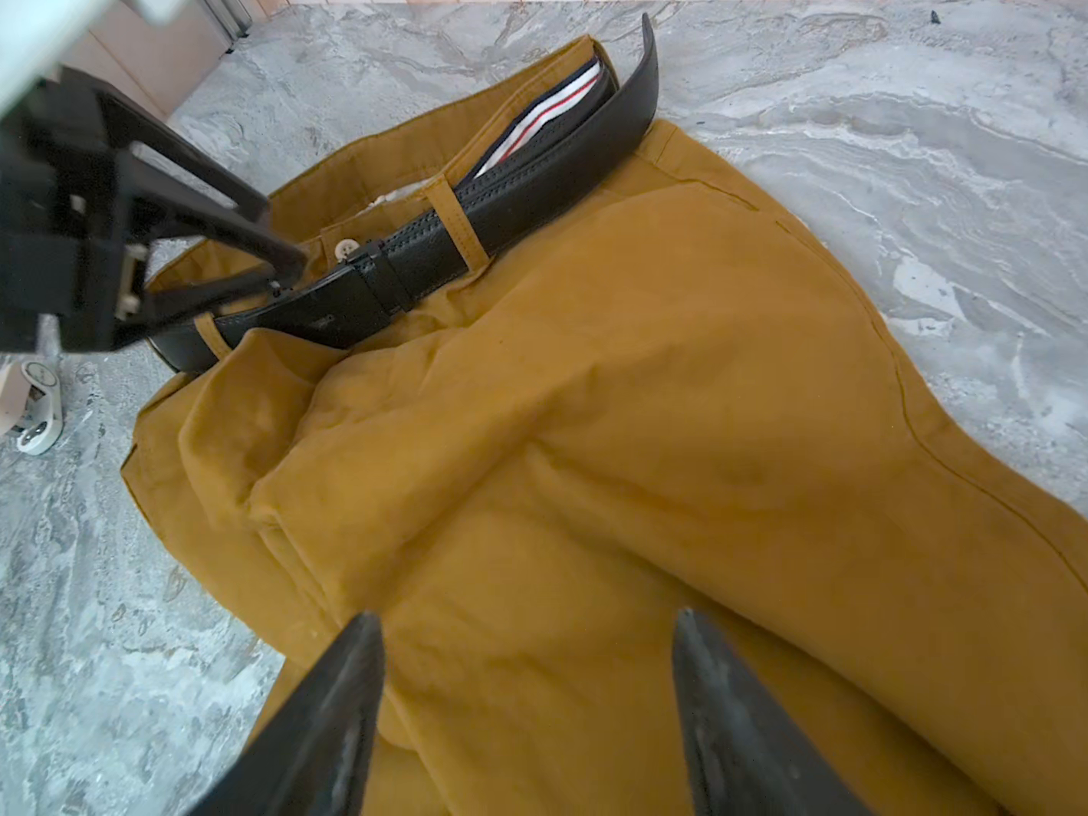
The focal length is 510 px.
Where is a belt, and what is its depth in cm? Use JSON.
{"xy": [543, 159], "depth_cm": 26.7}
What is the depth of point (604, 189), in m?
0.29
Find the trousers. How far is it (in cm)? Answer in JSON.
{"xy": [662, 414], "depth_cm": 20.4}
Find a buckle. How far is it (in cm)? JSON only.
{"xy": [328, 303], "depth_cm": 27.7}
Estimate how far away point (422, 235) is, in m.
0.27
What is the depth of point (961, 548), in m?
0.17
